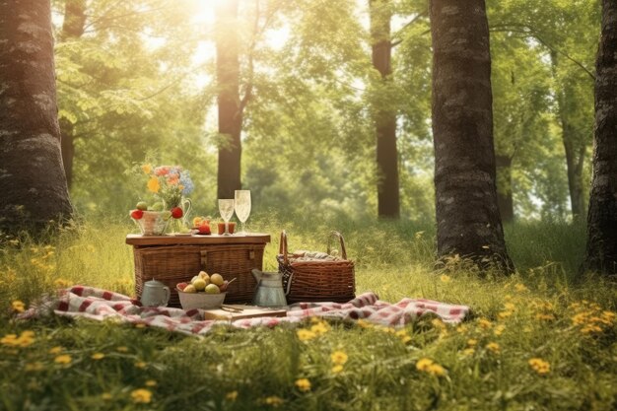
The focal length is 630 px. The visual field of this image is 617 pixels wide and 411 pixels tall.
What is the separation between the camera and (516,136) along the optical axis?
656 inches

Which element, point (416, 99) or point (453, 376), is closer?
point (453, 376)

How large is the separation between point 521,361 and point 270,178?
45094mm

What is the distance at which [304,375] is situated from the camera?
3305 mm

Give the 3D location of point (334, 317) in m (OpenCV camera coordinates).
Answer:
(0.19, 0.82, 4.60)

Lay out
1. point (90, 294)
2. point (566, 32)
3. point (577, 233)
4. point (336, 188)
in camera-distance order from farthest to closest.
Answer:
point (336, 188) > point (566, 32) > point (577, 233) > point (90, 294)

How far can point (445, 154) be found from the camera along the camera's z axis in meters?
7.34

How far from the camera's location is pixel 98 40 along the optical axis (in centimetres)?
1435

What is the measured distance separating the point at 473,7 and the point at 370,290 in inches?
140

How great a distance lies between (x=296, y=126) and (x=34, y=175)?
10437mm

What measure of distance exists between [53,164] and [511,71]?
490 inches

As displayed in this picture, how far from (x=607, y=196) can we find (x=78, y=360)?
5.49 meters

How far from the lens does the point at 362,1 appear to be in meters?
15.5

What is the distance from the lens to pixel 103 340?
3.61m

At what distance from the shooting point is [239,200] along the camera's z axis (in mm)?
5824

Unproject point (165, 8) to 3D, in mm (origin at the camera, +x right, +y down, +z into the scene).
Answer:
(-3234, -4446, 14273)

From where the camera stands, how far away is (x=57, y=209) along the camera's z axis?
7.17 metres

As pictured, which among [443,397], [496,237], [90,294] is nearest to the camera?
[443,397]

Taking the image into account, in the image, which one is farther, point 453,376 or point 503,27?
point 503,27

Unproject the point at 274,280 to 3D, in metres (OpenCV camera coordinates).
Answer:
(-0.30, 0.65, 5.51)

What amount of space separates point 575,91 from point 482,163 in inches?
375

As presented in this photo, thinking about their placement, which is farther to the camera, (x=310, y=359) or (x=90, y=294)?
(x=90, y=294)

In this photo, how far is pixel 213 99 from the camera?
14281mm
